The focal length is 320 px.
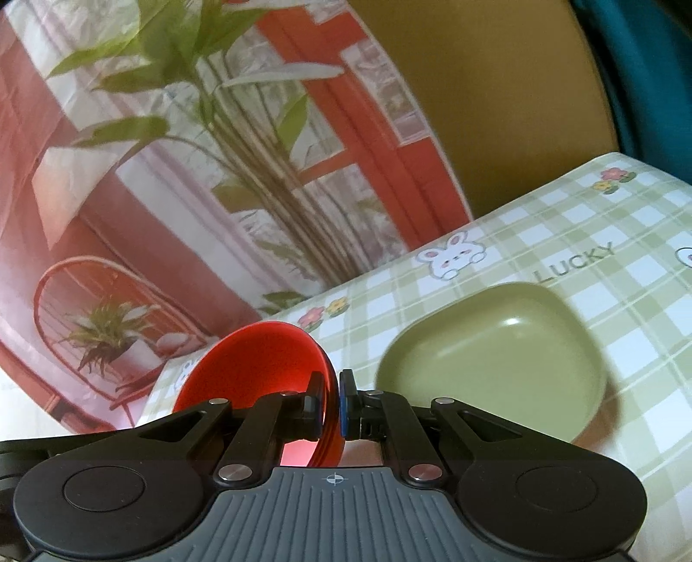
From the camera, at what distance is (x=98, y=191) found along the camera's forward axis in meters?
0.393

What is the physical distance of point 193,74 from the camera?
315 millimetres

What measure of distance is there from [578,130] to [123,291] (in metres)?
0.828

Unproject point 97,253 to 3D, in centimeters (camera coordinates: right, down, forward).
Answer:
(-41.2, -8.4, 46.1)

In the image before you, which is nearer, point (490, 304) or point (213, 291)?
point (490, 304)

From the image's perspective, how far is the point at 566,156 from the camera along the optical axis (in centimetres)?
36.6

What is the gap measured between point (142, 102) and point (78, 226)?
245mm

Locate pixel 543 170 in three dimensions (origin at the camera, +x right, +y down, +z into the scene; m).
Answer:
(0.334, -0.203, 0.395)

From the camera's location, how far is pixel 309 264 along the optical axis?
51.7cm

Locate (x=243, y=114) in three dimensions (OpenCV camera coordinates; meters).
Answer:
(-0.112, -0.240, 0.357)

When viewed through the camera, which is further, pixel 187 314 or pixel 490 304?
pixel 187 314

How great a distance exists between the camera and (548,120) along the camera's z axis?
0.343m

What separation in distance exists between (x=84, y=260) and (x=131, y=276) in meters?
0.104

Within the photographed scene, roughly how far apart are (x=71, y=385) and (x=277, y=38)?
3.048 ft

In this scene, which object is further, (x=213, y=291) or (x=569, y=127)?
(x=213, y=291)

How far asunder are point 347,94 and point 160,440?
0.410 meters

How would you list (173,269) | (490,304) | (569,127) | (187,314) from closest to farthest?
1. (490,304)
2. (569,127)
3. (173,269)
4. (187,314)

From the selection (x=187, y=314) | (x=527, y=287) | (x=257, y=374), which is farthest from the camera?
(x=187, y=314)

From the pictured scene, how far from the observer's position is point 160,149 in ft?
1.225

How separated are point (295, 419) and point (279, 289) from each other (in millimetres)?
466

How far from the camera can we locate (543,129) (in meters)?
0.355

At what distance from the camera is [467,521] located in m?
0.041

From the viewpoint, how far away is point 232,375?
194mm
